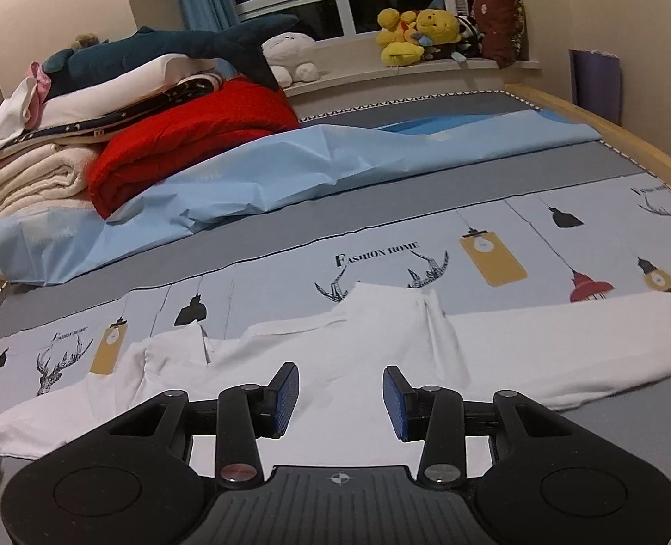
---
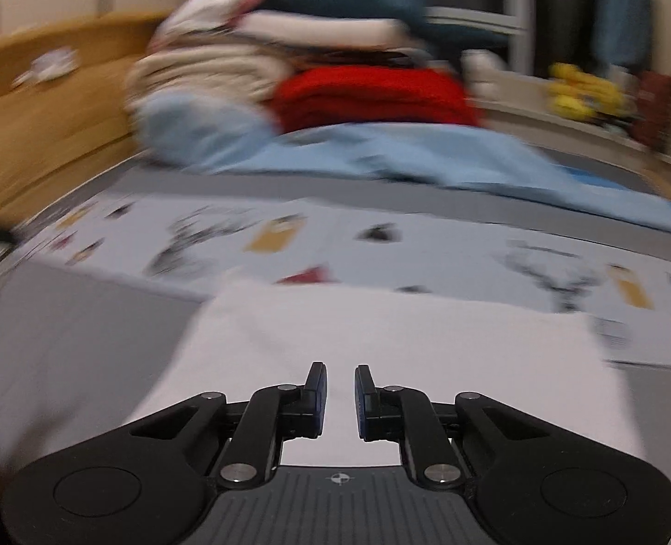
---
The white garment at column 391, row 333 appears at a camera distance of 14.8 inches.
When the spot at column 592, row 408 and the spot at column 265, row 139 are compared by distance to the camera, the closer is the spot at column 592, row 408.
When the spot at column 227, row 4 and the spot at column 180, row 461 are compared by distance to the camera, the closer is the spot at column 180, row 461.
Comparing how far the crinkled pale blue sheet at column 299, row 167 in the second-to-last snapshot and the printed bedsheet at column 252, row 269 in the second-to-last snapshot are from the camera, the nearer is the printed bedsheet.
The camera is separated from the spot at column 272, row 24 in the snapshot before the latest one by 27.2 inches.
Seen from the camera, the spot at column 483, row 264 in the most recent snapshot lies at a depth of 19.4 inches.
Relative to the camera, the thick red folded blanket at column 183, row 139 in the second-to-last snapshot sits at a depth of 27.1 inches.
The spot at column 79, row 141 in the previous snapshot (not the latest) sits 29.0 inches from the camera.
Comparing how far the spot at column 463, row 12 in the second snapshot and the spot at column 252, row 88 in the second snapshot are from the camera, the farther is the spot at column 463, row 12 in the second snapshot.
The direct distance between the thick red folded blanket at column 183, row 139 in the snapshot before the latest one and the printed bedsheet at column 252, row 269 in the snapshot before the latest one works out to 15.1 inches.
